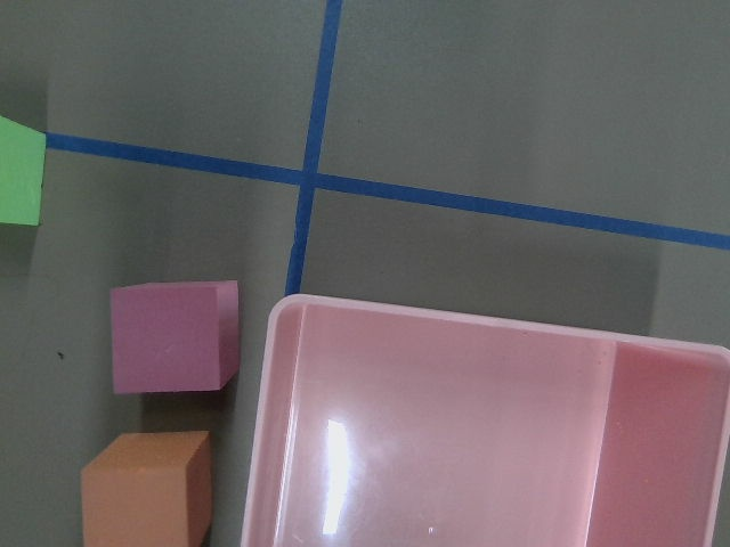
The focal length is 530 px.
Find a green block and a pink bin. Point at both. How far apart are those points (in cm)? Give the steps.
Green block: at (21, 143), depth ≈ 32.4 cm
Pink bin: at (414, 426), depth ≈ 37.3 cm
Difference in the image plane ≈ 31.2 cm
Depth difference = 37.3 − 32.4 = 4.9 cm
Total distance = √(difference in the image plane² + depth difference²) = √(31.2² + 4.9²) = 31.6 cm
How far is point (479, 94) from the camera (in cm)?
36.5
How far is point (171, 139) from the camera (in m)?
0.355
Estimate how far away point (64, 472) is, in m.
0.363
